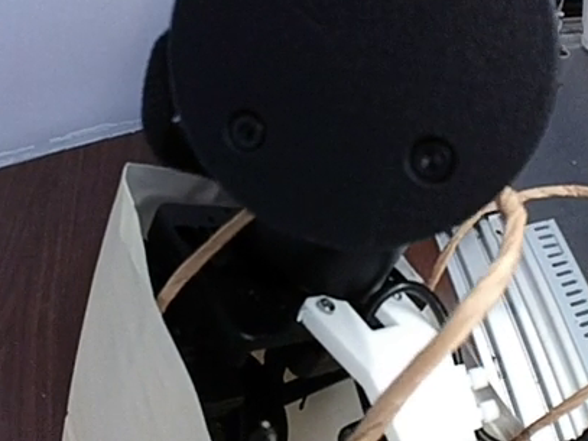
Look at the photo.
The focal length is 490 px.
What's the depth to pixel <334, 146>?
6.5 cm
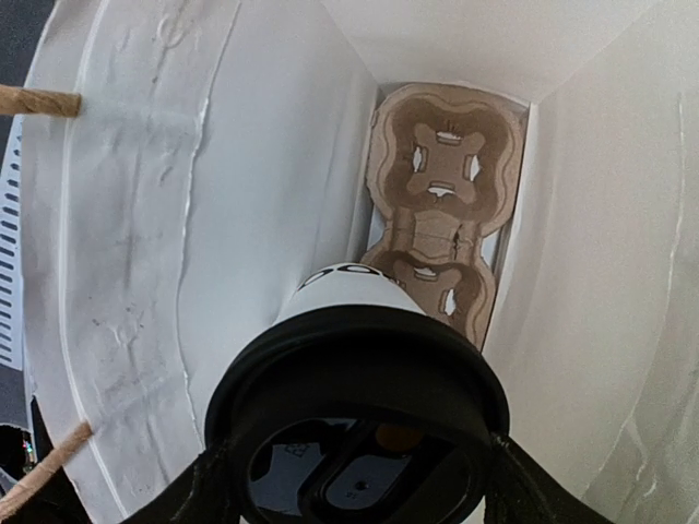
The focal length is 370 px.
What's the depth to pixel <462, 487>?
8.0 cm
